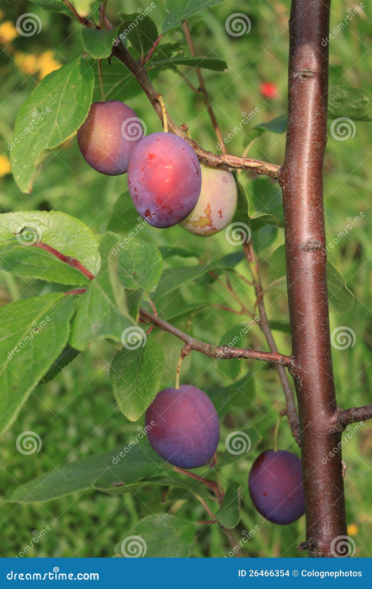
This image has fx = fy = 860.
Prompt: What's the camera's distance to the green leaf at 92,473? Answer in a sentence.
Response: The depth of the green leaf at 92,473 is 0.476 metres.

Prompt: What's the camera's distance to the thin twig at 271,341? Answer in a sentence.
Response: The depth of the thin twig at 271,341 is 0.478 metres.

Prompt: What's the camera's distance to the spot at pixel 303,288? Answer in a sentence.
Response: The depth of the spot at pixel 303,288 is 0.396 metres.

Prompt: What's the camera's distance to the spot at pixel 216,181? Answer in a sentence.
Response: The depth of the spot at pixel 216,181 is 0.413 metres.

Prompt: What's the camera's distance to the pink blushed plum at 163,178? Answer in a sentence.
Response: The depth of the pink blushed plum at 163,178 is 0.382 metres.

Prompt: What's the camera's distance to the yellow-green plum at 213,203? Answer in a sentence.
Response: The depth of the yellow-green plum at 213,203 is 0.413 metres.

